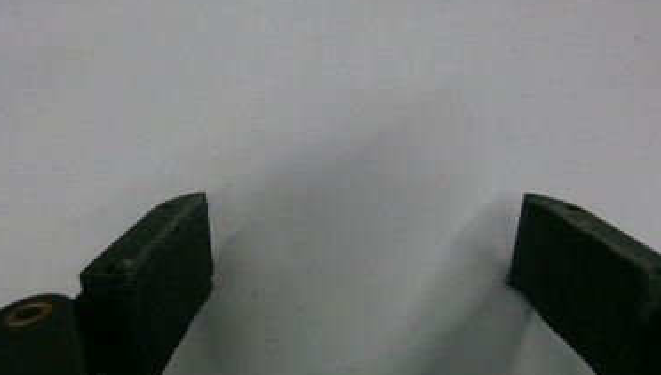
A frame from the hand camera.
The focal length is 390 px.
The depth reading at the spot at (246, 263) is eleven centimetres.
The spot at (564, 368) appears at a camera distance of eight centimetres.
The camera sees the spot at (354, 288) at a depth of ten centimetres.
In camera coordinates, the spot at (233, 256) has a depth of eleven centimetres.
